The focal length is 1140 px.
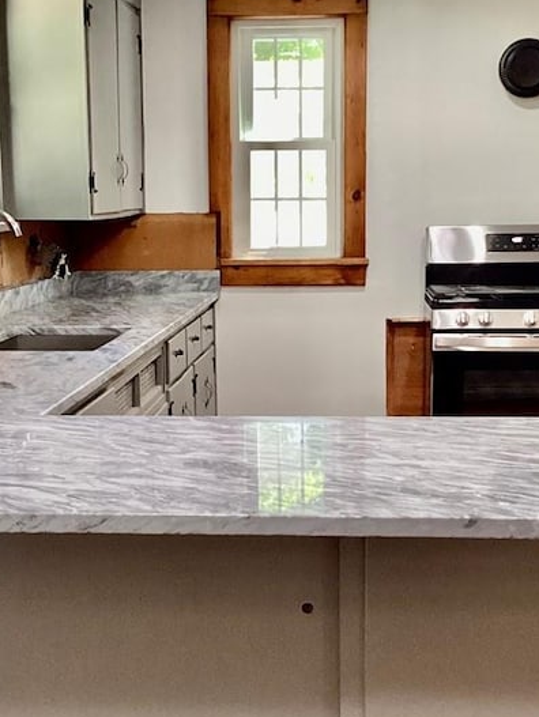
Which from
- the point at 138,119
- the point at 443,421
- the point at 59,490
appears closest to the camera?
the point at 59,490

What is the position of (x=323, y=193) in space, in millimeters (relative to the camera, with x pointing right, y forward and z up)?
(259, 5507, 793)

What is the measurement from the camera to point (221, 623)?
6.27ft

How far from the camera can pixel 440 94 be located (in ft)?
17.5

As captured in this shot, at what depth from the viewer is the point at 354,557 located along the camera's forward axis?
6.10 ft

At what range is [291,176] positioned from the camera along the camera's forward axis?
5.51 meters

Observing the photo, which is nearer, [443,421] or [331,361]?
[443,421]

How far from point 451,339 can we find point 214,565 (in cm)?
310

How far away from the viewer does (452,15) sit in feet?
17.3

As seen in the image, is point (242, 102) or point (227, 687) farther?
point (242, 102)

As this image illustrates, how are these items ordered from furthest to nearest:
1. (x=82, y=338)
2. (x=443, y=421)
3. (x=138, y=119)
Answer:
(x=138, y=119), (x=82, y=338), (x=443, y=421)

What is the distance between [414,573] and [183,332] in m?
2.82

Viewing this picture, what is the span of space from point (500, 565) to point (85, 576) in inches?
27.3

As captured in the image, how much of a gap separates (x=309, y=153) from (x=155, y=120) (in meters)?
0.75

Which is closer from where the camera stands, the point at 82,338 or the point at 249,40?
the point at 82,338

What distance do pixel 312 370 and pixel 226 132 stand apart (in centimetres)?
121

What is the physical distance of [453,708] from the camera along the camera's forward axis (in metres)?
1.87

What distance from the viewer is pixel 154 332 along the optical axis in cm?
399

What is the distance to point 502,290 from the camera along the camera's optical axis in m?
5.17

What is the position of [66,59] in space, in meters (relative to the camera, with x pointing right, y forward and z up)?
(-0.75, 4.23, 1.10)

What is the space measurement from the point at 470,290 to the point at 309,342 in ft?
2.77

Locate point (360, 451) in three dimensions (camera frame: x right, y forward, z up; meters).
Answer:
(0.17, 2.08, -0.17)

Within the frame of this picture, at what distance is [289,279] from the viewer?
5.46 metres
